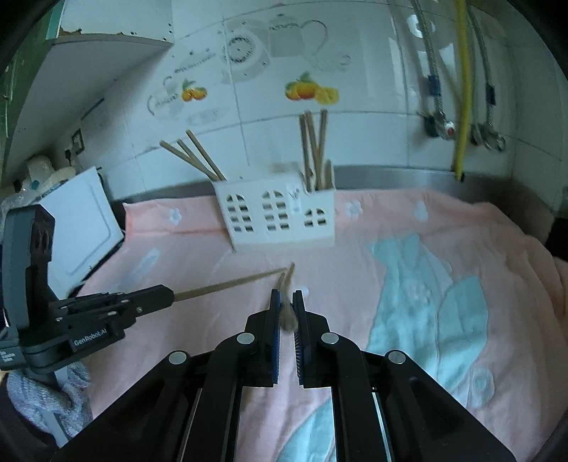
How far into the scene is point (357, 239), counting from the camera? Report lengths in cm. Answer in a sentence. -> The distance between the lens and point (357, 239) is 39.3cm.
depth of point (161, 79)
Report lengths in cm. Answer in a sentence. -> The camera is separated from point (161, 79) by 34.2cm.
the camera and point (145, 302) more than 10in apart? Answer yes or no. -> no
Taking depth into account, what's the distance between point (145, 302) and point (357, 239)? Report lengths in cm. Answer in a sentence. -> The straight-line distance between point (145, 302) and point (357, 239) is 35.5cm.
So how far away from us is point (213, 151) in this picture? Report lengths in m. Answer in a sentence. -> Relative to the camera, point (213, 151) sits at a depth of 0.439m.
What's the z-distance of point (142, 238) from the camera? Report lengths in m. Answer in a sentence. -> Point (142, 238) lies at roughly 0.525m from the camera.
